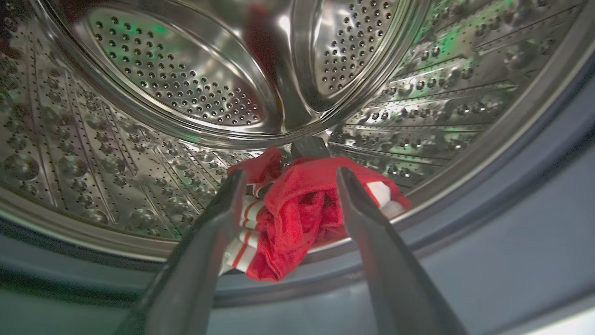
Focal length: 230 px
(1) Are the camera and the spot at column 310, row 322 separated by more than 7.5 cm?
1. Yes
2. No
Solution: 1. Yes
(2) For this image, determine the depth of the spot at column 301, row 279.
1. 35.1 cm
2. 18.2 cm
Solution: 2. 18.2 cm
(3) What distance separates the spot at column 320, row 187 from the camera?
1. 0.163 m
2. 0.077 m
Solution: 1. 0.163 m
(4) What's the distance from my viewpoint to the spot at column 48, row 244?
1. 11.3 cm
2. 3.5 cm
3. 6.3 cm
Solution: 1. 11.3 cm
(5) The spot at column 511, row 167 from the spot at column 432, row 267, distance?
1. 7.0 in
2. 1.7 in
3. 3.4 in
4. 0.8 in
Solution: 3. 3.4 in
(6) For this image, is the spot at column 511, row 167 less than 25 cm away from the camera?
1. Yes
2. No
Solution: 1. Yes
